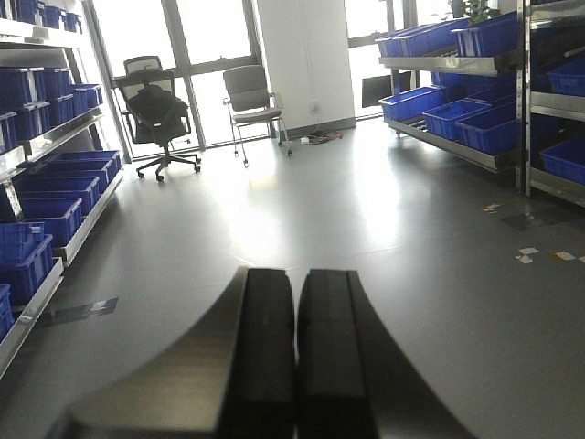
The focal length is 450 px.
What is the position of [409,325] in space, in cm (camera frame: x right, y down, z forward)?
(45.4, 44.6, 161.5)

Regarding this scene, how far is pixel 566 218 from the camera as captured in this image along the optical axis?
2188 millimetres

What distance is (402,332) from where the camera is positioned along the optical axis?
1.588 meters

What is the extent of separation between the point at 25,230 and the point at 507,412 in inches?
70.59

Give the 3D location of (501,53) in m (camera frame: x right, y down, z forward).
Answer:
(1.168, -0.782, 2.430)

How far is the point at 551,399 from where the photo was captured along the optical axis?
4.011 feet

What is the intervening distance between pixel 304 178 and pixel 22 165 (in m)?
1.982

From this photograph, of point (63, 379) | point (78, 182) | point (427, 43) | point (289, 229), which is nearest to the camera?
point (63, 379)

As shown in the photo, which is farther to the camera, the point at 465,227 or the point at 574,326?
the point at 465,227

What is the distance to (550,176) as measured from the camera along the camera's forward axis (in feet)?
7.433

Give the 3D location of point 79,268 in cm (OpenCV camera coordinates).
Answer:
(-116.2, 39.2, 259.8)

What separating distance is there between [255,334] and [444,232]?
231.4 centimetres

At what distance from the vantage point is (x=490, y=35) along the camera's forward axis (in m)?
2.405

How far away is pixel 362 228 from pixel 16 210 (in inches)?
67.64

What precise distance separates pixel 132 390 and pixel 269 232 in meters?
2.566

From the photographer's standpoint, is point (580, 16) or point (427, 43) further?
point (427, 43)

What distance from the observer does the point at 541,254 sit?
1915 millimetres

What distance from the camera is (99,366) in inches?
66.71

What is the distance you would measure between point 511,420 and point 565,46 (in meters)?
1.935

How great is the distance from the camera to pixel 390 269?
2.005 m

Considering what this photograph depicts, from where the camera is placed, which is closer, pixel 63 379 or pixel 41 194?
pixel 63 379

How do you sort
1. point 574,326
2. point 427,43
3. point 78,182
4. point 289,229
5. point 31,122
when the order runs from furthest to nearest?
point 427,43 > point 78,182 > point 289,229 > point 31,122 > point 574,326

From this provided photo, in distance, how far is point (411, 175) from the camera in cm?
319.0
